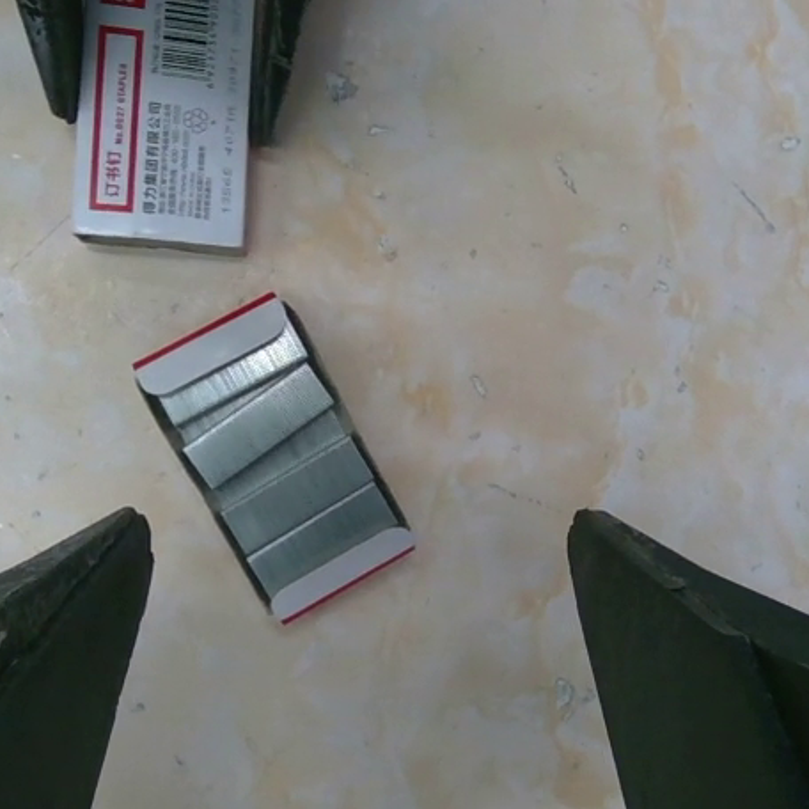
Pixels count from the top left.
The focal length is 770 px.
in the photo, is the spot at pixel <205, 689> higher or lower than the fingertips Lower.
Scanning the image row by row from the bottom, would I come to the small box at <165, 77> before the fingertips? No.
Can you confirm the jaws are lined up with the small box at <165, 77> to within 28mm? no
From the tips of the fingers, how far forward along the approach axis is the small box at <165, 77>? 98mm.
